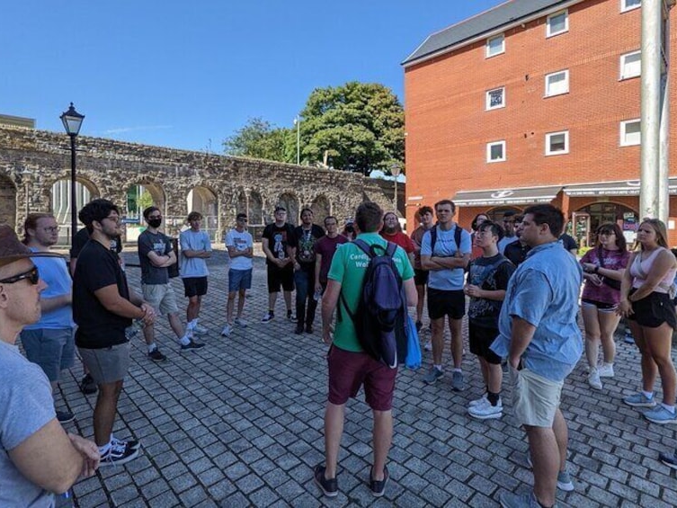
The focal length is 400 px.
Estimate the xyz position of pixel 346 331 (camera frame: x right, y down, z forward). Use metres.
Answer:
(0.05, 0.50, 2.57)

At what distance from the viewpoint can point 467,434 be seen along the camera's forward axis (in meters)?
3.36

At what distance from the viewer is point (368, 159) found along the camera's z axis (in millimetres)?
37114

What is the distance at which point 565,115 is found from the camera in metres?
19.2

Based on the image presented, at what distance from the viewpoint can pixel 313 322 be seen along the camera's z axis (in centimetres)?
687

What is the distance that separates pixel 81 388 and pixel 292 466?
8.78 ft

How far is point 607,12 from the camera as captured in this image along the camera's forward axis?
17865 mm

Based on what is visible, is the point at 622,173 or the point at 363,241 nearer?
the point at 363,241

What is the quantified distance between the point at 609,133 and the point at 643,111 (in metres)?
14.6

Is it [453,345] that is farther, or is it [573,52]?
[573,52]

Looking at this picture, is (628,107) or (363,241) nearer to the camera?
(363,241)

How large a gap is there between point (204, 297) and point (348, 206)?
21.1 metres

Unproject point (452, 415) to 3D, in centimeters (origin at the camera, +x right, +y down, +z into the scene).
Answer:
(104, 148, 367)

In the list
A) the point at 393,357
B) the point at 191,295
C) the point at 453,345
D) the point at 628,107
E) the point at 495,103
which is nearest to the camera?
the point at 393,357

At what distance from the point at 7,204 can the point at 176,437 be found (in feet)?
58.9

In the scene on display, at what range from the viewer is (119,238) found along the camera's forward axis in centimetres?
519

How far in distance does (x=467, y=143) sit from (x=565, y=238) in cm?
1900

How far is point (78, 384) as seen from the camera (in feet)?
14.0

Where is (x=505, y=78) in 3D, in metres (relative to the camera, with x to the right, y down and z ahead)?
(8.70, -9.15, 21.03)

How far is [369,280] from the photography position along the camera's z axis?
8.19 ft

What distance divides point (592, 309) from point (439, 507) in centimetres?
314

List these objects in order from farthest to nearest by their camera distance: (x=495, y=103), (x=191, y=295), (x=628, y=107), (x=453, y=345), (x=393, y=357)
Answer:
(x=495, y=103) > (x=628, y=107) > (x=191, y=295) > (x=453, y=345) > (x=393, y=357)

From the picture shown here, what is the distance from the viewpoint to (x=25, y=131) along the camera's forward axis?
15.8 meters
